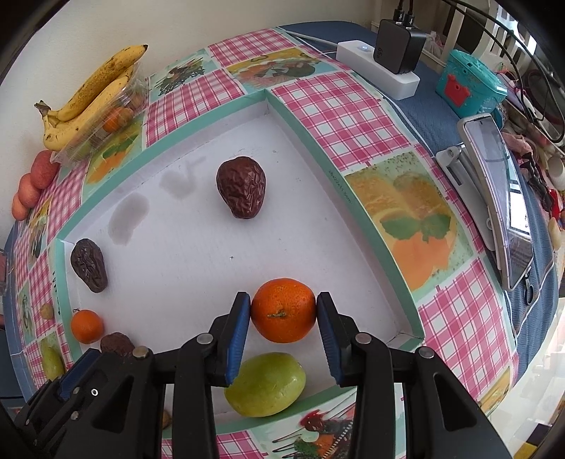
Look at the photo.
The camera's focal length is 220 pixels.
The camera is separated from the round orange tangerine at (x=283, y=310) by 10.9 centimeters.
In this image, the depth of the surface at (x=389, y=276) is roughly 12.4 centimeters.
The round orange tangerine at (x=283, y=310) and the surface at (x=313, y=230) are 6.5 centimeters apart.
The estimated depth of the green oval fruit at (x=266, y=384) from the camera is 10.0 centimeters.
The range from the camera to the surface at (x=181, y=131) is 16.1 centimeters.
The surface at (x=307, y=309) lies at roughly 11.2 centimeters from the camera.
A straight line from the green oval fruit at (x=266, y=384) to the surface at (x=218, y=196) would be 13.8 centimeters long.
